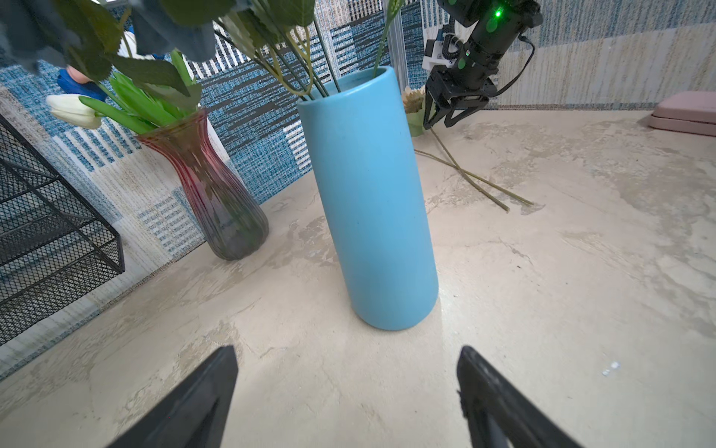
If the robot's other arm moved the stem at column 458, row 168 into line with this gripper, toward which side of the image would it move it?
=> left
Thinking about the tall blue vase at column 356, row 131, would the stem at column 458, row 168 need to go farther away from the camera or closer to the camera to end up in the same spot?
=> closer
